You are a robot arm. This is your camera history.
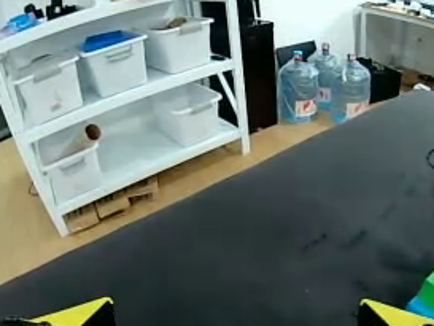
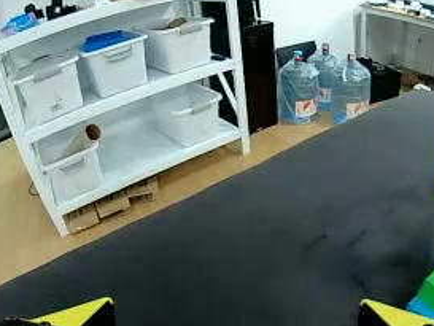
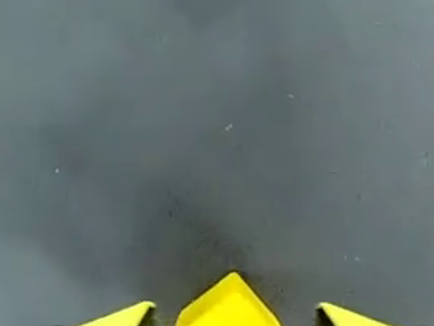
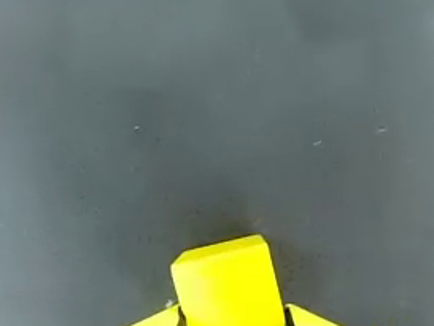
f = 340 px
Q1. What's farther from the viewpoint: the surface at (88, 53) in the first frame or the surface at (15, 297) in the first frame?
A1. surface at (88, 53) in the first frame

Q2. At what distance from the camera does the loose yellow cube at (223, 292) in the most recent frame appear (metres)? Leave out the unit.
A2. 0.09

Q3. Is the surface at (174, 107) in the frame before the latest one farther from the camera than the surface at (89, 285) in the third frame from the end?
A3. No.

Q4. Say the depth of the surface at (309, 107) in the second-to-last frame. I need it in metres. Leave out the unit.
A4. 0.13

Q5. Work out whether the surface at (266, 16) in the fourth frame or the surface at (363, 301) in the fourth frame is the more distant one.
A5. surface at (266, 16) in the fourth frame

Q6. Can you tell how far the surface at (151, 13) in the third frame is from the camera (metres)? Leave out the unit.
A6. 0.14

